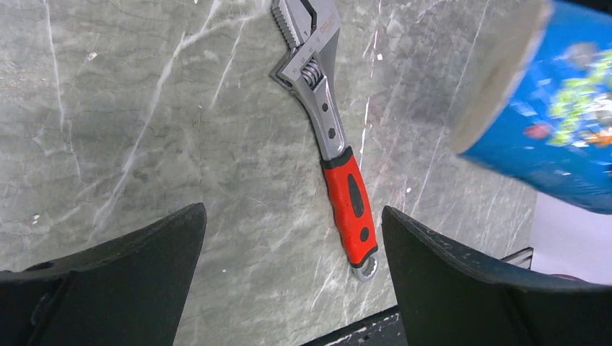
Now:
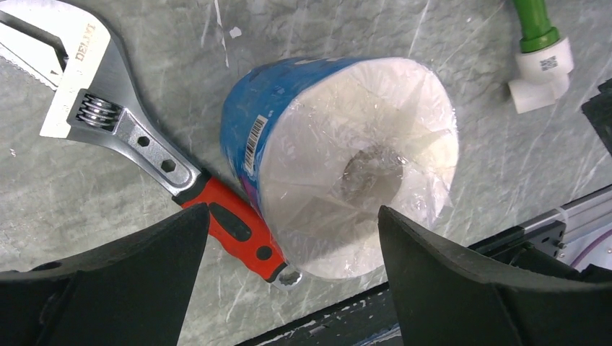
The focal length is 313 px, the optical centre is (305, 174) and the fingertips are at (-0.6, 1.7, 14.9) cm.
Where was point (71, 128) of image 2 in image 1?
[300, 76]
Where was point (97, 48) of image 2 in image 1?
[332, 29]
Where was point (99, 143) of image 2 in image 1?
[304, 96]
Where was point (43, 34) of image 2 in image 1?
[309, 6]
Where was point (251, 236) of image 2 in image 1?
[362, 214]
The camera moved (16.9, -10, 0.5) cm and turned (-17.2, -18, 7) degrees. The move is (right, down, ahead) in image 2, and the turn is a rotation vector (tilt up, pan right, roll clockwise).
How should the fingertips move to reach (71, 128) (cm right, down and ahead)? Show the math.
Same point in image 1: (300, 76)
Lens distortion: small
Without the rotation = (300, 76) rotated by (17.2, 18, -7) degrees = (388, -55)
Shift in x = 388 - 71 = 317 px
Pixels from centre = 388 - 305 = 83 px
Depth = (focal length × move right - pixels from centre × move ahead) / shift = (313 × 16.9 - 83 × 0.5) / 317 = (5289.7 - 41.5) / 317 = 5248.2 / 317 = 16.6 cm
Right of the camera ≈ -12.6 cm
Down from the camera ≈ -2.5 cm
From the fingertips = (right, down, depth) - fingertips = (-12.6, -2.5, 16.6) - (-0.6, 1.7, 14.9) = (-12.0, -4.2, 1.7) cm
Between the fingers? no
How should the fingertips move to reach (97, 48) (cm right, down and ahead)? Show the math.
Same point in image 1: (332, 29)
Lens distortion: small
Without the rotation = (332, 29) rotated by (17.2, 18, -7) degrees = (426, -139)
Shift in x = 426 - 97 = 329 px
Pixels from centre = 426 - 305 = 121 px
Depth = (focal length × move right - pixels from centre × move ahead) / shift = (313 × 16.9 - 121 × 0.5) / 329 = (5289.7 - 60.5) / 329 = 5229.2 / 329 = 15.9 cm
Right of the camera ≈ -10.7 cm
Down from the camera ≈ -6.5 cm
From the fingertips = (right, down, depth) - fingertips = (-10.7, -6.5, 15.9) - (-0.6, 1.7, 14.9) = (-10.1, -8.2, 1.0) cm
Between the fingers? no
